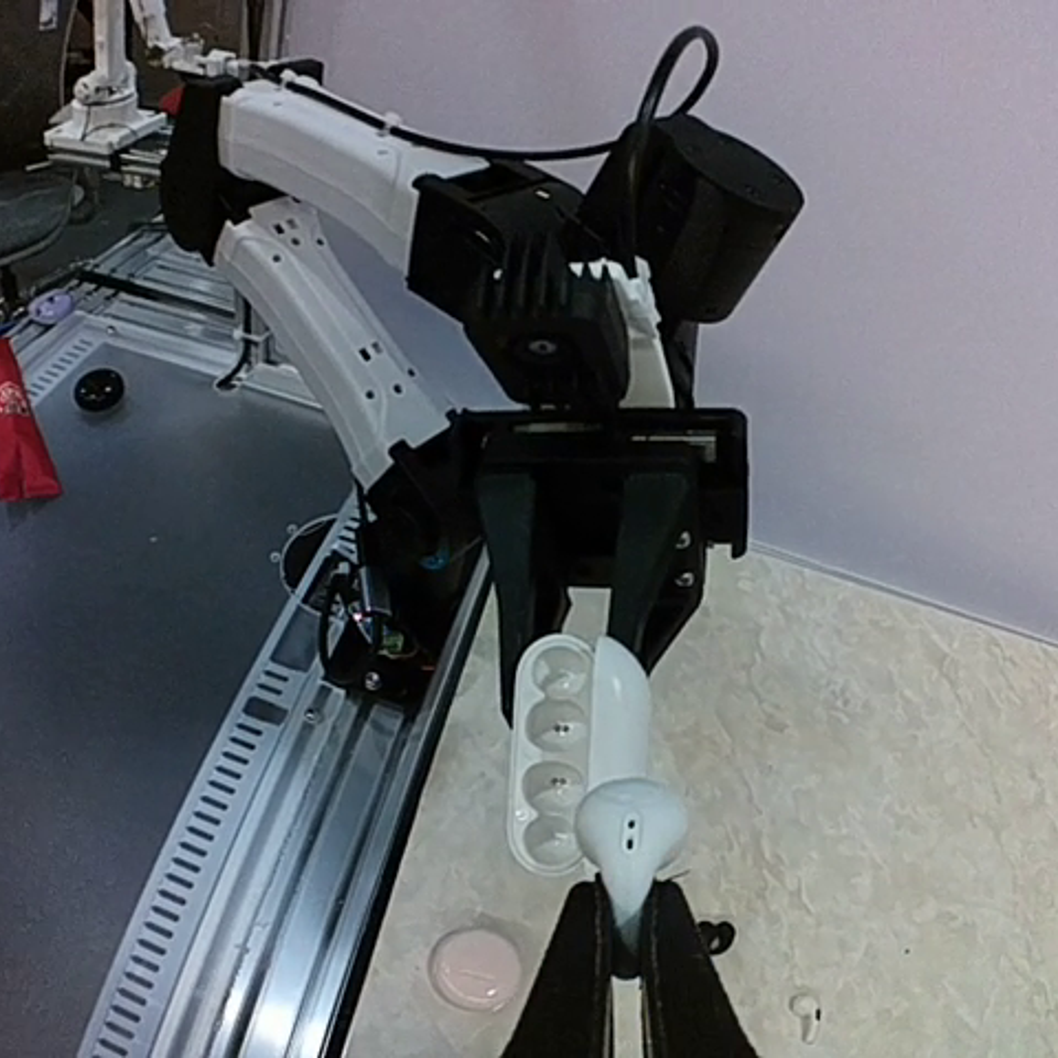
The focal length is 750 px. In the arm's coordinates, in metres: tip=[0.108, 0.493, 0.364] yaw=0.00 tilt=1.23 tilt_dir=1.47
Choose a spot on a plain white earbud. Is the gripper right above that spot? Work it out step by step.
Plain white earbud: at (629, 825)
Spot straight below the gripper: (625, 913)
Error right in the picture ~ -0.003 m
Error up in the picture ~ 0.007 m
Picture right, in the arm's axes = (cos(yaw), sin(yaw)) = (cos(0.00), sin(0.00)) = (1.000, 0.000)
Picture up, in the arm's axes = (-sin(yaw), cos(yaw)) = (0.000, 1.000)
Move = error right * picture right + error up * picture up = -0.003 * (1.000, 0.000) + 0.007 * (0.000, 1.000) = (-0.003, 0.007) m
New position = tip + move = (0.108, 0.493) + (-0.003, 0.007) = (0.105, 0.500) m
Length of the move = sqrt((-0.003)**2 + 0.007**2) = 0.008 m
Lined up (within 0.02 m)? 0.008 < 0.02, so yes
